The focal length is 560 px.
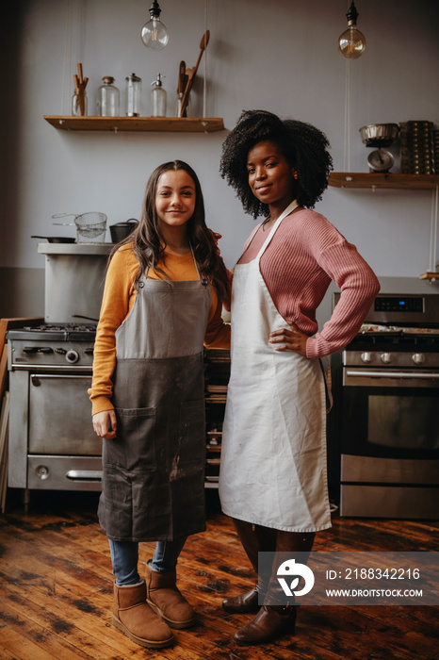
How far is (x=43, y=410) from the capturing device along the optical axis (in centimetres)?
268

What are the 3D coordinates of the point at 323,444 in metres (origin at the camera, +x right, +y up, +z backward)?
(0.31, -0.34, -1.63)

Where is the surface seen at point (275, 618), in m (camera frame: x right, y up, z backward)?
(0.17, -0.85, -1.64)

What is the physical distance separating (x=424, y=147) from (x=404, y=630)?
8.15ft

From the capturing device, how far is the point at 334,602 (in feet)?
6.34

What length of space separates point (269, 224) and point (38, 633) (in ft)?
4.68

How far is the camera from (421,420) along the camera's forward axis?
2756 mm

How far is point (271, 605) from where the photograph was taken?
1.64m

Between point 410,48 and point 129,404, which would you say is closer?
point 129,404

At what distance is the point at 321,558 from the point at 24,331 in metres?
1.68

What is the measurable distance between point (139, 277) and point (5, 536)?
1513 millimetres

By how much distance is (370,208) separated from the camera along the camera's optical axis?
3279mm

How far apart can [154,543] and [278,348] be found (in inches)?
50.8

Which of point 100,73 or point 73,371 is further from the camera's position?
point 100,73

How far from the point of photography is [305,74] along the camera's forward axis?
3260 millimetres

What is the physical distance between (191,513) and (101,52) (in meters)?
2.79

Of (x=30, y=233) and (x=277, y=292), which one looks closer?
(x=277, y=292)

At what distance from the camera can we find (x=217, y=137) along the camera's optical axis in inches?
129

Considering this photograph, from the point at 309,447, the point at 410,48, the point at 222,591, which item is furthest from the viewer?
the point at 410,48

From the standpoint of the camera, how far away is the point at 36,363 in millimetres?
2668

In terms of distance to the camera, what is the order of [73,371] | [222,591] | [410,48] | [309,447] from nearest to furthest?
[309,447]
[222,591]
[73,371]
[410,48]

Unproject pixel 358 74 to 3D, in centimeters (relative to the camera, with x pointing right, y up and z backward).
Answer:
(81, 150, -325)

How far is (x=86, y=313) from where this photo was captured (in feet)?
10.4
